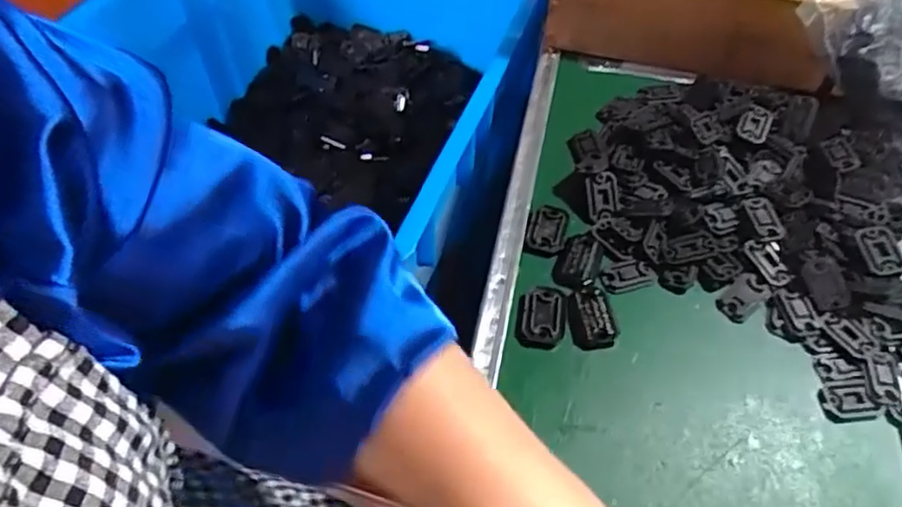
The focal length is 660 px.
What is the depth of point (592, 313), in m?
0.416
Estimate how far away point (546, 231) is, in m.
0.460
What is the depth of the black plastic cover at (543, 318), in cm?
41.4
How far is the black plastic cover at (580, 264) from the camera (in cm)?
44.8
